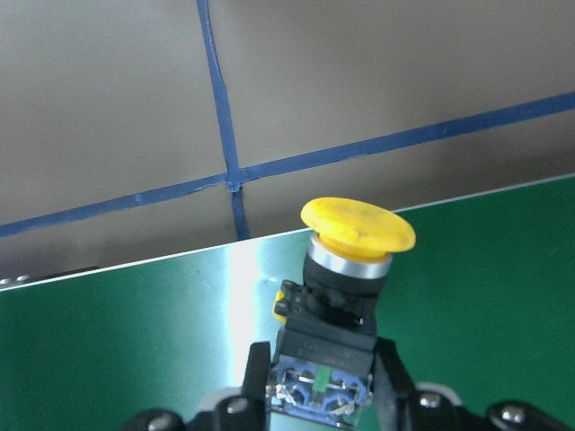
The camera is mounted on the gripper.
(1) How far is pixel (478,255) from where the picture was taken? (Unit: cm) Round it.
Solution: 19
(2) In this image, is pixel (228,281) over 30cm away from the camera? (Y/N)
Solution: N.
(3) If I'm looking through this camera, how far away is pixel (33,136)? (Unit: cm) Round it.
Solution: 34
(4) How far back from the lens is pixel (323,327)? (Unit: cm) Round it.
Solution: 14
